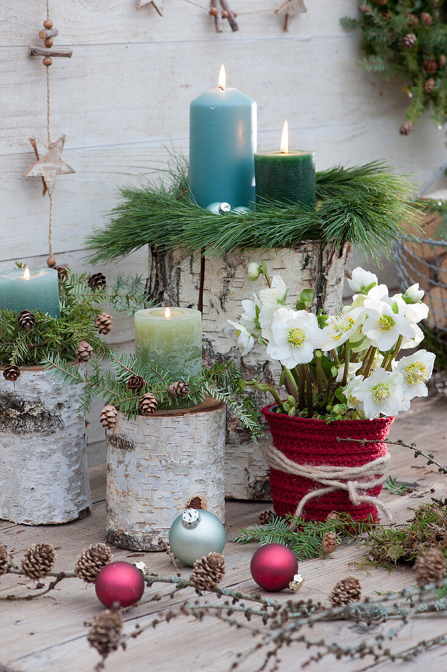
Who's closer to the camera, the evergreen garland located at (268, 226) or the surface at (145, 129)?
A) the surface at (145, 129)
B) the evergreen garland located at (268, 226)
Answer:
B
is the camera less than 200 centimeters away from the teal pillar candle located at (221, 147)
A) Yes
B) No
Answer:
A
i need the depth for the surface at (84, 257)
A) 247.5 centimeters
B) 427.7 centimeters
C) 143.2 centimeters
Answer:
C
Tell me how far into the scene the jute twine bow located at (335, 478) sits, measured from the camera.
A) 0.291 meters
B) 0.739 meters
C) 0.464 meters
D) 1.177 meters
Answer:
D
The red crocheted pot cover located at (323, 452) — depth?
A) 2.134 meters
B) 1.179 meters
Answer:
B
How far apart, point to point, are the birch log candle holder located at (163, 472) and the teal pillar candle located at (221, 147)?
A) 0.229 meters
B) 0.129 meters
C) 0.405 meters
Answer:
C
